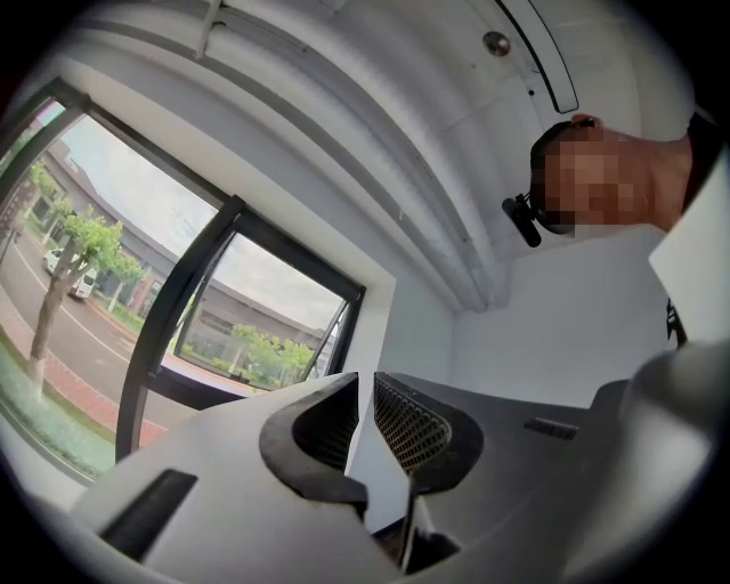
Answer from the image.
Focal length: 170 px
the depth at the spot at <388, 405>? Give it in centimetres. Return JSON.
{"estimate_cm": 8.8}
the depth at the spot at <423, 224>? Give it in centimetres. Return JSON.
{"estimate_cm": 82.6}
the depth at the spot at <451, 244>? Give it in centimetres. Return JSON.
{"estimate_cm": 91.6}
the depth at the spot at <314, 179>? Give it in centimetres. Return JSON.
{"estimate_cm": 69.7}
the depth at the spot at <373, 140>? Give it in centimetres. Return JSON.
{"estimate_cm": 54.6}
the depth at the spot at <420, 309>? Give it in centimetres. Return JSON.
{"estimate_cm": 112.8}
